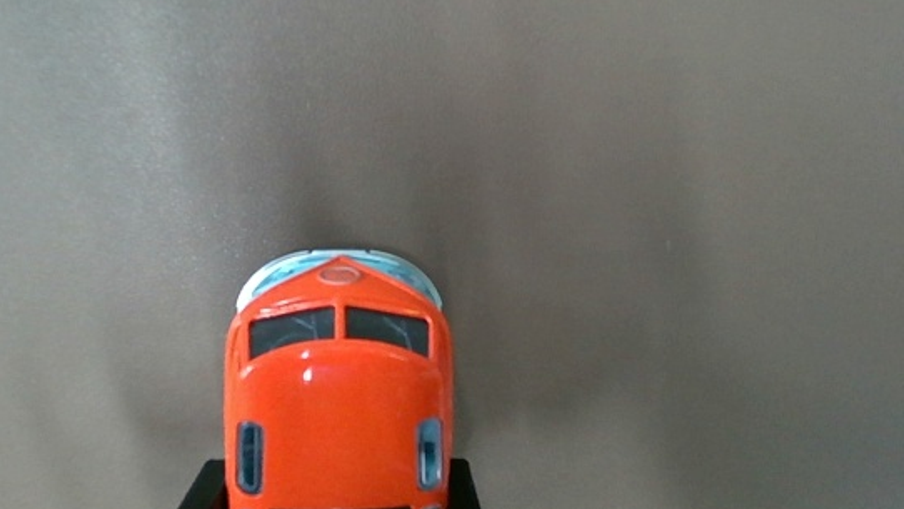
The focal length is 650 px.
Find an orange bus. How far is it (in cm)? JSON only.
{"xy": [339, 344], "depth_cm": 12.5}
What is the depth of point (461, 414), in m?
0.177
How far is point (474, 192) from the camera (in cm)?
16.9
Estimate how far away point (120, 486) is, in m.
0.173
